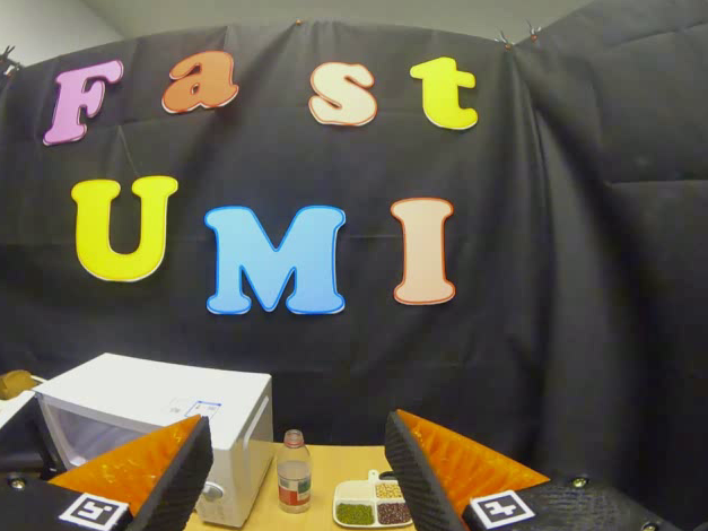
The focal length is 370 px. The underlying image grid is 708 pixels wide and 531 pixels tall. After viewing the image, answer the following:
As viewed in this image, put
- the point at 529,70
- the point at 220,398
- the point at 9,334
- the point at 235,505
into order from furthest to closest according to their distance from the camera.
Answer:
the point at 529,70 → the point at 9,334 → the point at 220,398 → the point at 235,505

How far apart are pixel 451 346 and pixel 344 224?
0.44 meters

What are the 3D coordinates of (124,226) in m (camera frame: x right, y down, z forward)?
(-0.588, -0.118, 0.791)

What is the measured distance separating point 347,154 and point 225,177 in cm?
31.3

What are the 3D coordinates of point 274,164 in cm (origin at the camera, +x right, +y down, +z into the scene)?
(-19.0, -28.5, 84.4)

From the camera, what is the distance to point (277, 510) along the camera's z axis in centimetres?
50.2

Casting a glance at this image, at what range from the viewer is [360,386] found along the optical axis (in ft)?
2.78

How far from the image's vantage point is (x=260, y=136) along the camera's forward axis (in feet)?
2.76

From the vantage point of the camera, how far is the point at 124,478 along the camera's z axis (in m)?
0.07

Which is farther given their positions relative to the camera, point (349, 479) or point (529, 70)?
point (529, 70)

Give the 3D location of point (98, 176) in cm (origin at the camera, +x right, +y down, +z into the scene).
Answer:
(-68.5, -28.4, 77.5)

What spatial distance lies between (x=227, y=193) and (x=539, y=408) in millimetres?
1001

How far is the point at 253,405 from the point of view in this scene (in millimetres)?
527

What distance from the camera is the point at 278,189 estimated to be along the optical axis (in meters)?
0.84

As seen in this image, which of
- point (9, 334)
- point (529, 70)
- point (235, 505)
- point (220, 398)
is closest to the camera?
point (235, 505)

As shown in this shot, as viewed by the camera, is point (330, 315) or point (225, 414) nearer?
point (225, 414)

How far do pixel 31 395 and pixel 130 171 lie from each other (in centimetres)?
68.2

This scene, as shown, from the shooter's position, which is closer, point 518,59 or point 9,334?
point 9,334

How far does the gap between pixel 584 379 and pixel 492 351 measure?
273mm

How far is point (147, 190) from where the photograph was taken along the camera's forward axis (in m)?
0.80

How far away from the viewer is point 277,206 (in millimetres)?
844

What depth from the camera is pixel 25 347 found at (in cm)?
72.0

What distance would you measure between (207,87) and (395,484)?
1.17 m
